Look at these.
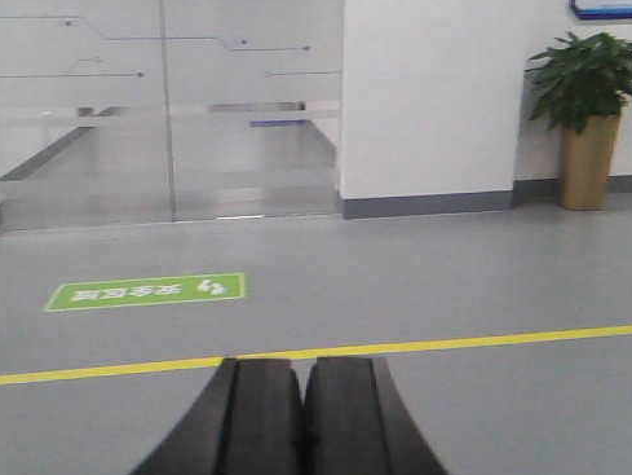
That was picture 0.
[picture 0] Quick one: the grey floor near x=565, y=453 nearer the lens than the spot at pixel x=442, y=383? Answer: Yes.
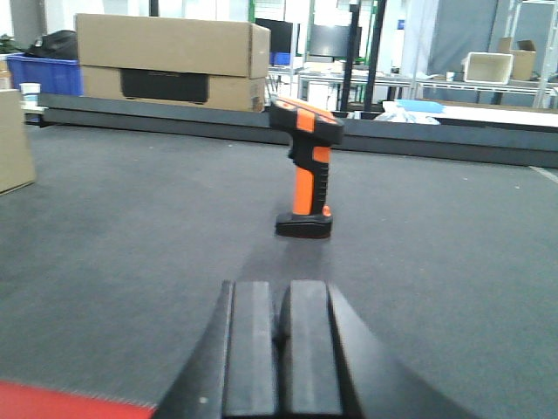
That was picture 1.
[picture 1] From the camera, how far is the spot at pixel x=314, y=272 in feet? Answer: 1.6
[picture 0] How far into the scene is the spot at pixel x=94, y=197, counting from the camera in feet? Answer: 10.5
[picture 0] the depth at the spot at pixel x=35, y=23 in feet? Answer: 9.6
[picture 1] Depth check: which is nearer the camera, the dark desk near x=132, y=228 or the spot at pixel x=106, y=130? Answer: dark desk near x=132, y=228
